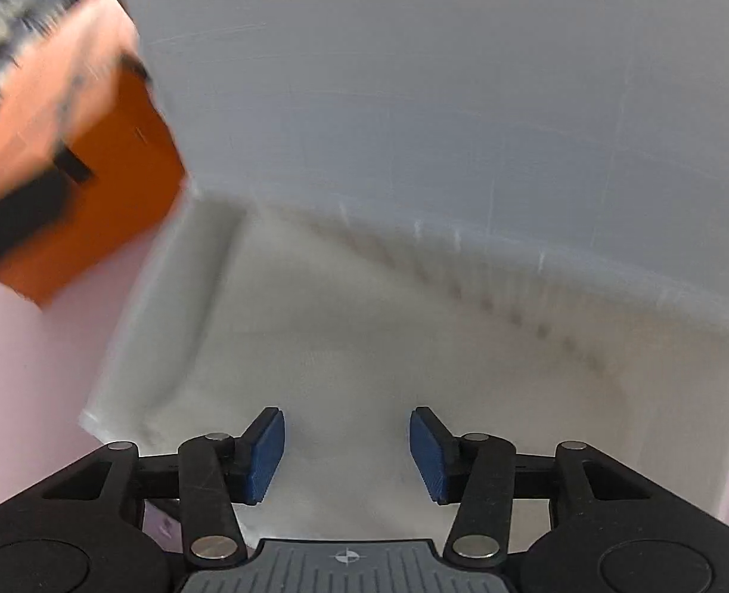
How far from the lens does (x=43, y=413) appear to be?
0.259 meters

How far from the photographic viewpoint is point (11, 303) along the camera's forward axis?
1.045ft

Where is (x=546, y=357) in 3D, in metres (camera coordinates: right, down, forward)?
(0.080, 0.026, 0.183)

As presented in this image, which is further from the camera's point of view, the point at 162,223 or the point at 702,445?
the point at 162,223

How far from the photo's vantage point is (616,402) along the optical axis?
0.550 feet

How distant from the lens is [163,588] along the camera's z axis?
0.043 metres

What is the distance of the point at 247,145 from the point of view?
0.480 ft

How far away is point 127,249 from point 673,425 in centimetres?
34.7

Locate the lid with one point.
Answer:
[447, 62]

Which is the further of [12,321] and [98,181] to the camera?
[12,321]

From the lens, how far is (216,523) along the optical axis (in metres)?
0.060

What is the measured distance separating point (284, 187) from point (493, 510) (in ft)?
0.417

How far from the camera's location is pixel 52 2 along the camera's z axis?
1.120 metres

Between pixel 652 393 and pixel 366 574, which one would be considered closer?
pixel 366 574

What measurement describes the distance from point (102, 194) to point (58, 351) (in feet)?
0.425

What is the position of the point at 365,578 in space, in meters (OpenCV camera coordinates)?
(0.000, 0.036, 0.049)

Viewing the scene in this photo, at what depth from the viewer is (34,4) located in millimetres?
1065

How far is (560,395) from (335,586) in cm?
15.0
